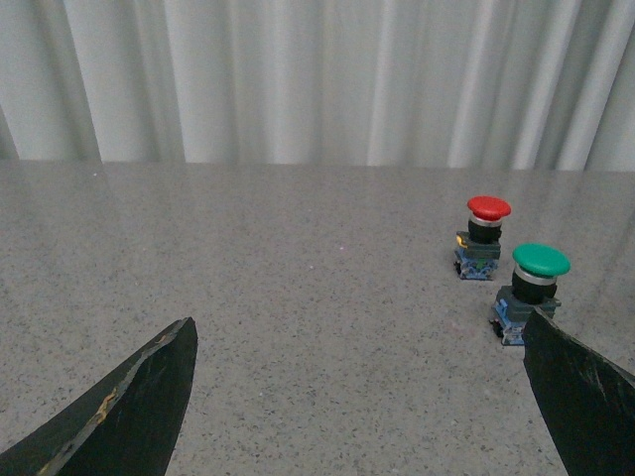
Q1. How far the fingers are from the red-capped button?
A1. about 298 mm

